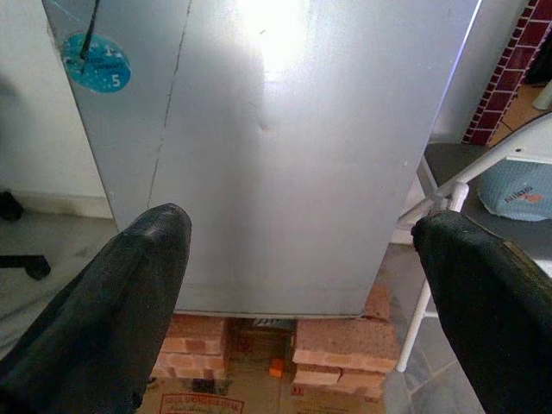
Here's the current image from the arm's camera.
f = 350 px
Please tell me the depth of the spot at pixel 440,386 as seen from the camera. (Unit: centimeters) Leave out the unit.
83.4

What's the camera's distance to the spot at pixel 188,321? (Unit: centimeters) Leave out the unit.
72.2

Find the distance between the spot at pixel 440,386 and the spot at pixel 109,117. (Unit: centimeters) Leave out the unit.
91.1

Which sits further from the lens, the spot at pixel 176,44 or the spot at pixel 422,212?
spot at pixel 422,212

